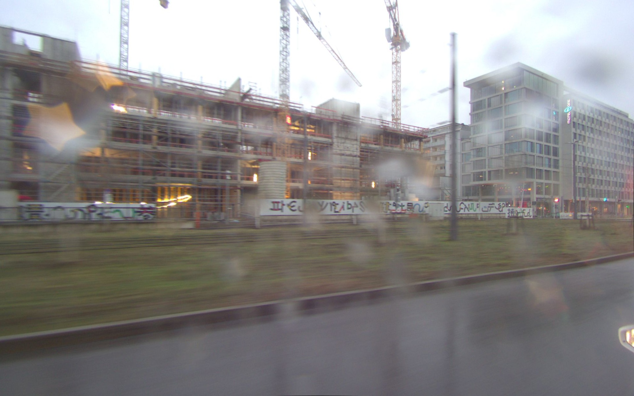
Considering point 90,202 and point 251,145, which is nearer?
point 90,202

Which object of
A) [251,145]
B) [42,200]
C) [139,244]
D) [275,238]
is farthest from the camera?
[251,145]

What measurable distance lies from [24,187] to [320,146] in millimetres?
40456

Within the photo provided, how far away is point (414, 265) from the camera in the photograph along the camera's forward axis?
7.70m

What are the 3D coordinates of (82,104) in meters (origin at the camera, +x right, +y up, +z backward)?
(-5.62, 2.19, -7.72)

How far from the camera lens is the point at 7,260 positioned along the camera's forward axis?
33.2 feet

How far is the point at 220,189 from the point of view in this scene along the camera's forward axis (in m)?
53.3

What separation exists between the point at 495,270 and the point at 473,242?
22.7 ft

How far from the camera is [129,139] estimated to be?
39.4 m

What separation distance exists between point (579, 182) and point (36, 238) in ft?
113

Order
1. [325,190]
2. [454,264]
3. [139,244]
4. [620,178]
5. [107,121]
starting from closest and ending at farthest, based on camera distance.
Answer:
[454,264]
[139,244]
[620,178]
[107,121]
[325,190]

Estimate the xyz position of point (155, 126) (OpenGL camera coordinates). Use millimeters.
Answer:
(-20278, 8776, -40220)

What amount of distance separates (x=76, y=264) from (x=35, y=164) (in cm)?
3649

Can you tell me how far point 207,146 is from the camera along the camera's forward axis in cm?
4423

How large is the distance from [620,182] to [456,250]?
97.9 ft

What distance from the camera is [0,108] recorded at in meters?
33.3

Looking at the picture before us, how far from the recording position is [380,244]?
12.3 m

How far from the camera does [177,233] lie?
1988 cm

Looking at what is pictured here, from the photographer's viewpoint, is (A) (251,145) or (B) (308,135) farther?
(A) (251,145)

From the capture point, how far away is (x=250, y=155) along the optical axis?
47.3 metres

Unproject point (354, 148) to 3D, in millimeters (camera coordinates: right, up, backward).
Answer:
(6225, 8833, -57350)

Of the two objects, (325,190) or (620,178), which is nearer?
(620,178)

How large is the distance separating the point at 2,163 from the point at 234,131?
81.2ft
